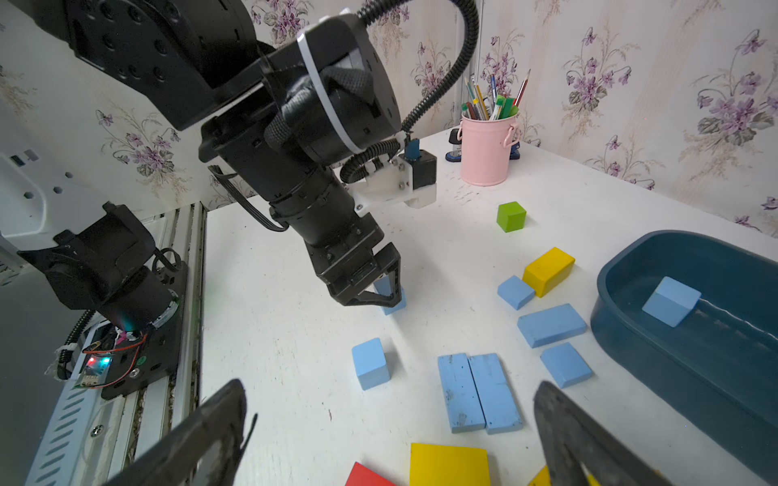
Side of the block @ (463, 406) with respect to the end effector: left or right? right
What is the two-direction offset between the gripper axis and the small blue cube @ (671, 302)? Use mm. right by 284 millimeters, down by 89 millimeters
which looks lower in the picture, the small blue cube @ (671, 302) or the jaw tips the jaw tips
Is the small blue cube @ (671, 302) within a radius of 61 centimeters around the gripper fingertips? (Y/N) Y
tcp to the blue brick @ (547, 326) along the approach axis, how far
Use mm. around 161 millimeters
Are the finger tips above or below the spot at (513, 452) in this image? above
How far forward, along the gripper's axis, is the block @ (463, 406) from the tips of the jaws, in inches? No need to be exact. around 4 inches
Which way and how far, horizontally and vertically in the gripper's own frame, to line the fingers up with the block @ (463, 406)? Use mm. right by 62 millimeters, down by 143 millimeters
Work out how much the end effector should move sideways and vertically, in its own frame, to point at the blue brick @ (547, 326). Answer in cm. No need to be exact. right by 16 centimeters, down by 12 centimeters
